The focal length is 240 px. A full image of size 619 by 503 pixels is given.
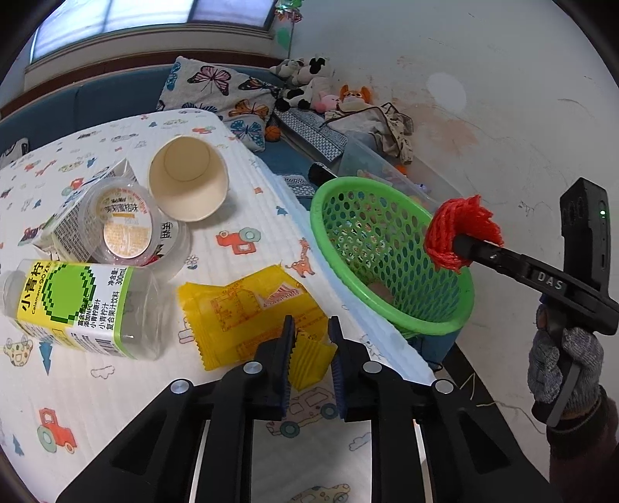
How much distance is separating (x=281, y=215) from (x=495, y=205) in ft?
2.754

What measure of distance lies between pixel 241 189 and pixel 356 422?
26.6 centimetres

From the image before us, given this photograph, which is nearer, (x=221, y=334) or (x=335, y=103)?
(x=221, y=334)

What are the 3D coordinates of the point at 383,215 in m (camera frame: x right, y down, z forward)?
(0.138, -0.087, 0.417)

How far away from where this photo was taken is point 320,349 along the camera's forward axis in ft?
0.338

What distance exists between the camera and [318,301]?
7.91 inches

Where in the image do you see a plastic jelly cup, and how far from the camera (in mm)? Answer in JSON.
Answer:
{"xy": [123, 228], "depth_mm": 135}

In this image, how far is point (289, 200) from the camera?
0.284 meters

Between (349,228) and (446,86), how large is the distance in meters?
0.818

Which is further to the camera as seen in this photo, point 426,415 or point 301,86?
point 301,86

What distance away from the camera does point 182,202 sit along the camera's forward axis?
17.5cm

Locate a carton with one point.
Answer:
(65, 228)

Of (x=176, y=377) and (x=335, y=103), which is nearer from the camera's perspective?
(x=176, y=377)

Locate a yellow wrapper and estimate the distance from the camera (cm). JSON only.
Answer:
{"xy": [248, 321], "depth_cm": 14.1}

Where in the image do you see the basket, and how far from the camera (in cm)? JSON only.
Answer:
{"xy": [390, 255], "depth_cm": 45.6}

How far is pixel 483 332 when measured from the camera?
0.793 meters

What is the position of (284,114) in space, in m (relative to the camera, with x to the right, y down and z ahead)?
(-0.127, -0.793, 1.091)

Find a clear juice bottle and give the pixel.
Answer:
(81, 305)

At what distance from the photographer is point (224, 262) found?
0.196 metres

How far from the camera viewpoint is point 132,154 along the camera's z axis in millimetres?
256

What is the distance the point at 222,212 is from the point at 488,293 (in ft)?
3.222

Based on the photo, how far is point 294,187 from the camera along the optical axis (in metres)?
0.849

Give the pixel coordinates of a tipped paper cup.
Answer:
(188, 178)
